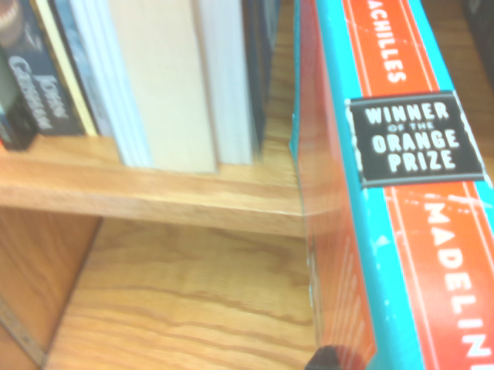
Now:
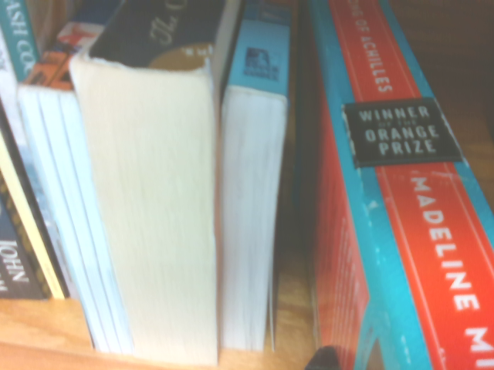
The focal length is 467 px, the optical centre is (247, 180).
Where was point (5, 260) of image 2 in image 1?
[46, 95]
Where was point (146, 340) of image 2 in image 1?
[159, 148]
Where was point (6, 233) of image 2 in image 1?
[45, 68]
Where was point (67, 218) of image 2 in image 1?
[89, 29]
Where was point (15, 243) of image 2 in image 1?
[53, 78]
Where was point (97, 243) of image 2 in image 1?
[113, 52]
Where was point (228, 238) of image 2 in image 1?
[211, 48]
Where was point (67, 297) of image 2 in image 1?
[98, 133]
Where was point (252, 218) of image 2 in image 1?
[227, 26]
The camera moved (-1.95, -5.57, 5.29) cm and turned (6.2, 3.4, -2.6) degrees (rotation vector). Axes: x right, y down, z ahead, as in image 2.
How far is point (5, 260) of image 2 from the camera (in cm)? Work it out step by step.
Same point in image 1: (46, 95)
Lens distortion: small
Without the rotation = (46, 95) rotated by (-6.2, -3.4, 2.6) degrees = (19, 135)
Parallax in y = 135 − 260 = -125 px
Pixels from centre = 135 − 180 = -45 px
Depth = (focal length × move down − pixels from centre × move ahead) / parallax = (467 × (-5.57) − (-45) × 5.29) / (-125) = (-2601.19 − (-238.05)) / (-125) = -2363.14 / (-125) = 18.9 cm
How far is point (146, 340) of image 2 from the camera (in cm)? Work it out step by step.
Same point in image 1: (159, 148)
Lens distortion: small
Without the rotation = (159, 148) rotated by (-6.2, -3.4, 2.6) degrees = (131, 194)
Parallax in y = 194 − 340 = -146 px
Pixels from centre = 194 − 180 = 14 px
Depth = (focal length × move down − pixels from centre × move ahead) / parallax = (467 × (-5.57) − 14 × 5.29) / (-146) = (-2601.19 − 74.06) / (-146) = -2675.25 / (-146) = 18.3 cm
